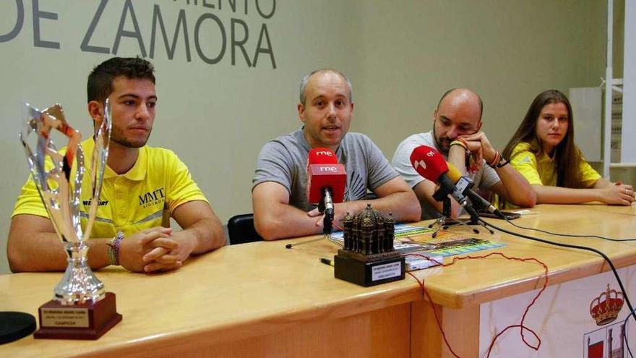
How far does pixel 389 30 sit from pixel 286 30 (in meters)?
0.96

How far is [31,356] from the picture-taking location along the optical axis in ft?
2.50

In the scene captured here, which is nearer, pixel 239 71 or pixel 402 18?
pixel 239 71

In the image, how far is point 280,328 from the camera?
929mm

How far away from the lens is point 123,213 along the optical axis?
1.65 m

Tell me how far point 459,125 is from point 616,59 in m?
3.24

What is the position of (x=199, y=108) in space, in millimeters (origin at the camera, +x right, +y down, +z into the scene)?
(-654, -389, 2715)

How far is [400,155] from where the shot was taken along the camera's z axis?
2.42 m

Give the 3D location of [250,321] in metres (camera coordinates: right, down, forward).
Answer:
(-0.12, 0.26, 0.89)

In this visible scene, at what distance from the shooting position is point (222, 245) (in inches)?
60.1

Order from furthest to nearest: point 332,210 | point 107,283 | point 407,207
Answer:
1. point 407,207
2. point 332,210
3. point 107,283

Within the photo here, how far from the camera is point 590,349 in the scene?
1465 mm

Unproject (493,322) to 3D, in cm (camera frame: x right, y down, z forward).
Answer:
(42, 35, 119)

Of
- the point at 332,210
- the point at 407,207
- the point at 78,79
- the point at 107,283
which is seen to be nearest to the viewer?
the point at 107,283

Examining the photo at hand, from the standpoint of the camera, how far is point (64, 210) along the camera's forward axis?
34.4 inches

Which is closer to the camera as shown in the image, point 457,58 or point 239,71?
point 239,71

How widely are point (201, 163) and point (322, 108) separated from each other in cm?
101

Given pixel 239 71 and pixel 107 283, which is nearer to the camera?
pixel 107 283

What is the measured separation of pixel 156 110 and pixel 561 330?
207 cm

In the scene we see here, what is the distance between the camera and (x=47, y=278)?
1.21 metres

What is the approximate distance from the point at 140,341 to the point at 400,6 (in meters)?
3.38

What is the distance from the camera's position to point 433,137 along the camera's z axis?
2418 mm

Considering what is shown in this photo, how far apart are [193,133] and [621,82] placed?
10.1 feet
